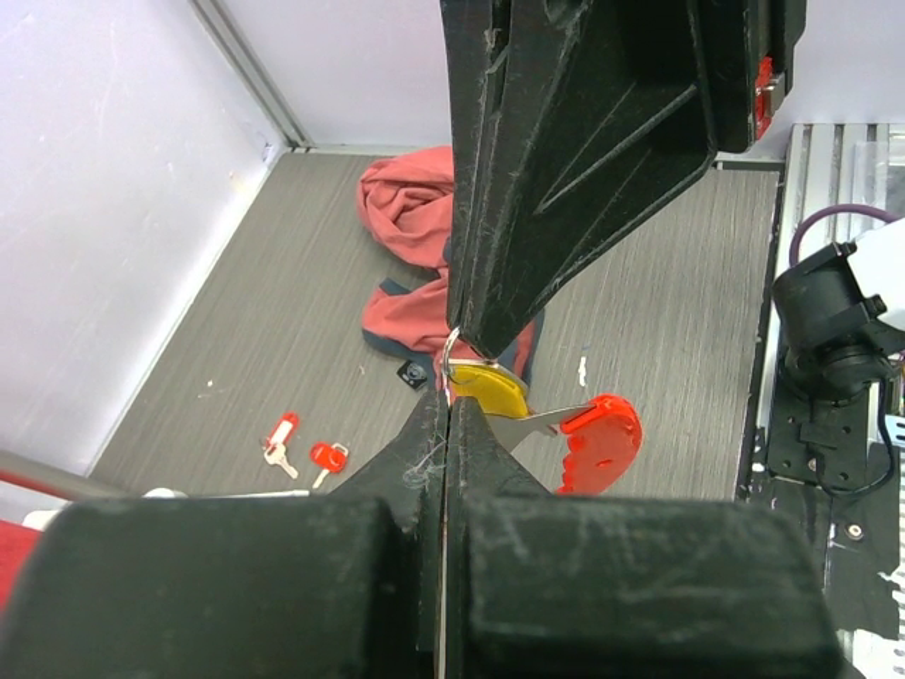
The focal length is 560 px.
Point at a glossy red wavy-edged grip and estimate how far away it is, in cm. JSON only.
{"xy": [604, 434], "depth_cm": 18.1}
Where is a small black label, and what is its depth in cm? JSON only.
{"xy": [413, 374], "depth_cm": 60.7}
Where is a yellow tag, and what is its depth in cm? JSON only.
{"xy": [501, 395], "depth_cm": 15.6}
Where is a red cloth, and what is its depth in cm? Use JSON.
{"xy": [403, 201], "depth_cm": 65.4}
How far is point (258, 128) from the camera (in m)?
0.860
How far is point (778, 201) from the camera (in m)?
0.585
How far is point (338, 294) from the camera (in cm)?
69.9
